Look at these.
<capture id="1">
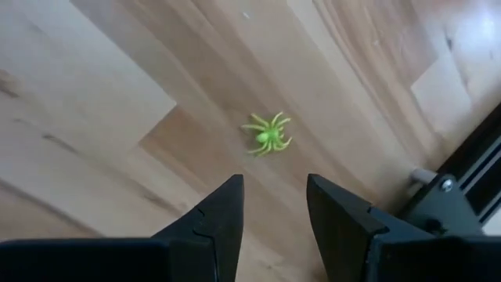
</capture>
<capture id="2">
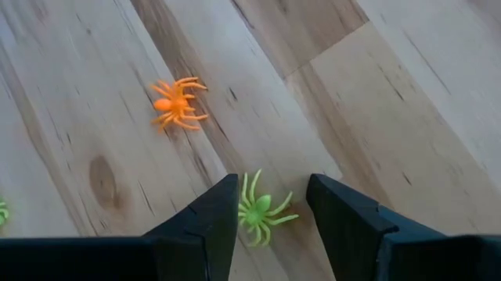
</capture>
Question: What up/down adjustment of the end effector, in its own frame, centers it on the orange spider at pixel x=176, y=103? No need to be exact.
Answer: up by 3 centimetres

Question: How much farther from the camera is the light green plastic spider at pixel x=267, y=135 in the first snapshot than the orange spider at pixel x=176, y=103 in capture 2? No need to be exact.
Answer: 7 centimetres

